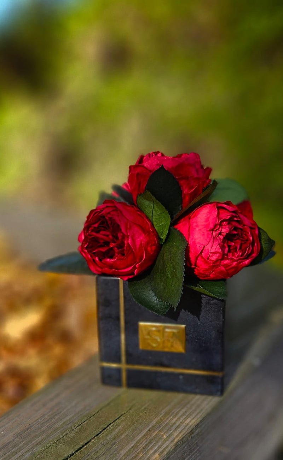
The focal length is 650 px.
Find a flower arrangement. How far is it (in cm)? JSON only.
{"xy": [168, 233], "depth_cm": 54.2}
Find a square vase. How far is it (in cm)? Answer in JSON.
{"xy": [160, 342], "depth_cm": 58.6}
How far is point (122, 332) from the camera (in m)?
0.597
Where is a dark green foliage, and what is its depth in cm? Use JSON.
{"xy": [162, 277], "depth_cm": 53.3}
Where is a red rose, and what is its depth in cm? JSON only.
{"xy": [220, 239], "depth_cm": 52.2}
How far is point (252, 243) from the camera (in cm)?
53.3
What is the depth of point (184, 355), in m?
0.587
